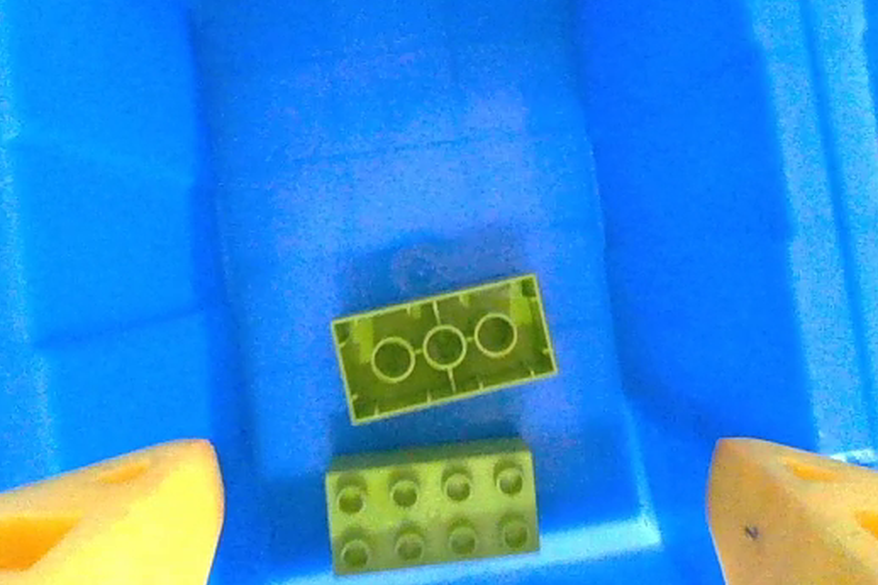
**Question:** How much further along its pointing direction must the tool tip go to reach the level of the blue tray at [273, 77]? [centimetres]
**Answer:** Approx. 15.3 centimetres.

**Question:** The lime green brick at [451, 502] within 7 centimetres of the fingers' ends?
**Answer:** No

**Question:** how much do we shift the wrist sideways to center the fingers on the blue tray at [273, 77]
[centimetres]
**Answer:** Roughly 6.2 centimetres left for the blue tray at [273, 77].

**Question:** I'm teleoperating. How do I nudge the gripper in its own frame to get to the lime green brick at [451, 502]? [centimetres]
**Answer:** Using the gripper's own axes, the move from the fingertips to the lime green brick at [451, 502] is 0.3 centimetres left, 9.0 centimetres down and 7.4 centimetres forward.

